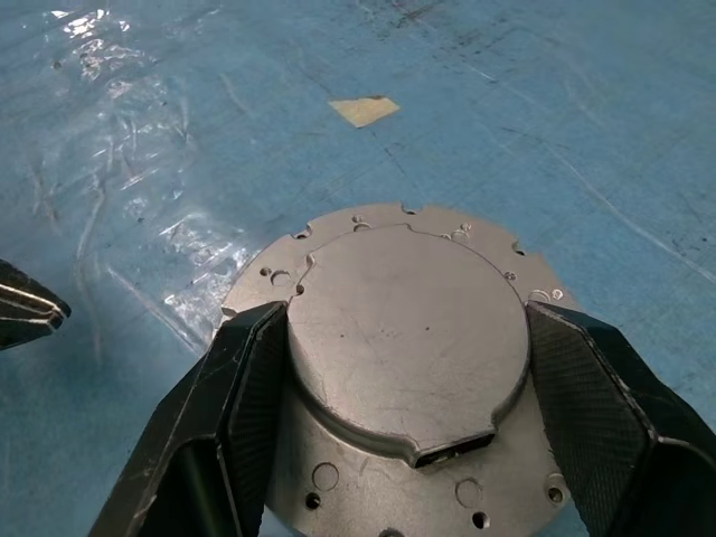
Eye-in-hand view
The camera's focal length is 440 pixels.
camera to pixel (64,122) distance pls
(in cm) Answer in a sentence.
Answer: Along the camera's viewing axis, pixel (64,122) is 23.5 cm out.
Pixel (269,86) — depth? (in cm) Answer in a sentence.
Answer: Pixel (269,86) appears at a camera distance of 22.9 cm.
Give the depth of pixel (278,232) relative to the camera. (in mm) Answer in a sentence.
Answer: The camera sees pixel (278,232) at a depth of 172 mm.
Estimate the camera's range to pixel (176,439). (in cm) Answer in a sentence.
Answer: Relative to the camera, pixel (176,439) sits at a depth of 6.0 cm.
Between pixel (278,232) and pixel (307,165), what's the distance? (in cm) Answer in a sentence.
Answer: The 3D distance between pixel (278,232) and pixel (307,165) comes to 3.8 cm.
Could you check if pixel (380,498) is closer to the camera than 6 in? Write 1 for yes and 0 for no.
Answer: 1
